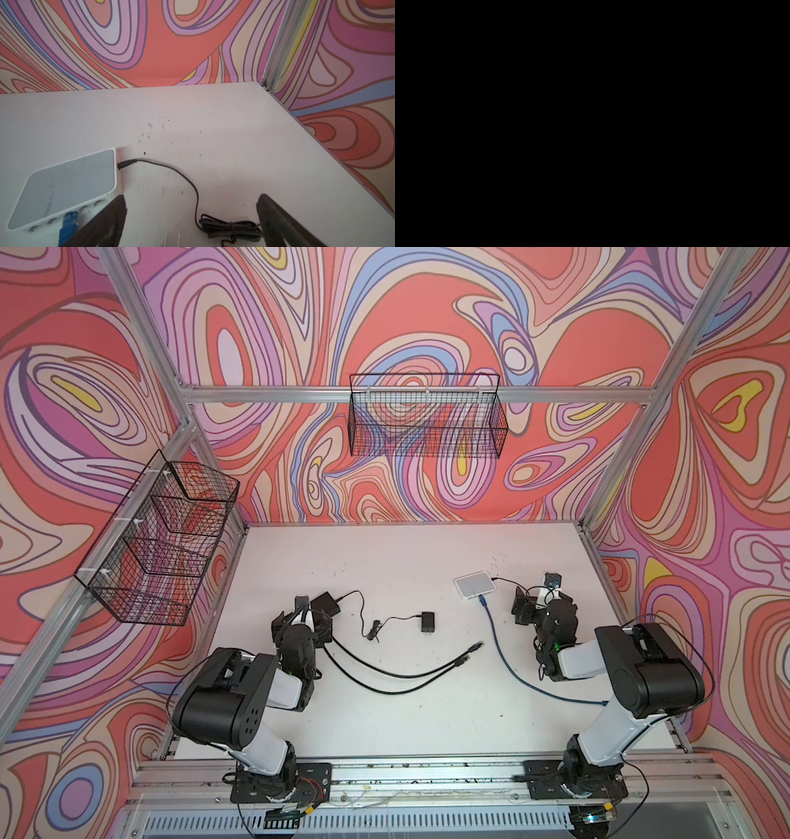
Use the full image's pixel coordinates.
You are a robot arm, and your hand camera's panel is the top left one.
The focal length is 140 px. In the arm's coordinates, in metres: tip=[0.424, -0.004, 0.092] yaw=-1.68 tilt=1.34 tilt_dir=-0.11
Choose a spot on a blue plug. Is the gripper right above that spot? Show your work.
Blue plug: pixel (69, 222)
Spot straight below the gripper: (188, 238)
Error right in the picture ≈ -0.128 m
Error up in the picture ≈ 0.011 m
Picture right, in the arm's axes = (cos(yaw), sin(yaw)) = (cos(-1.68), sin(-1.68)) = (-0.109, -0.994)
Picture up, in the arm's axes = (-sin(yaw), cos(yaw)) = (0.994, -0.109)
Move = error right × picture right + error up × picture up = -0.128 × (-0.109, -0.994) + 0.011 × (0.994, -0.109) = (0.025, 0.126) m
Target = tip + move = (0.424, -0.004) + (0.025, 0.126) = (0.449, 0.122) m
Length of the move = √(0.025² + 0.126²) = 0.128 m
Lined up (within 0.02 m)? 0.128 ≥ 0.02, so no
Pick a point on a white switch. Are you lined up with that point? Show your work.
White switch: pixel (64, 187)
Spot straight below the gripper: (188, 238)
Error right in the picture ≈ -0.154 m
Error up in the picture ≈ 0.045 m
Picture right, in the arm's axes = (cos(yaw), sin(yaw)) = (cos(-1.68), sin(-1.68)) = (-0.109, -0.994)
Picture up, in the arm's axes = (-sin(yaw), cos(yaw)) = (0.994, -0.109)
Move = error right × picture right + error up × picture up = -0.154 × (-0.109, -0.994) + 0.045 × (0.994, -0.109) = (0.062, 0.148) m
Target = tip + move = (0.424, -0.004) + (0.062, 0.148) = (0.486, 0.144) m
Length of the move = √(0.062² + 0.148²) = 0.160 m
Lined up (within 0.02 m)? 0.160 ≥ 0.02, so no
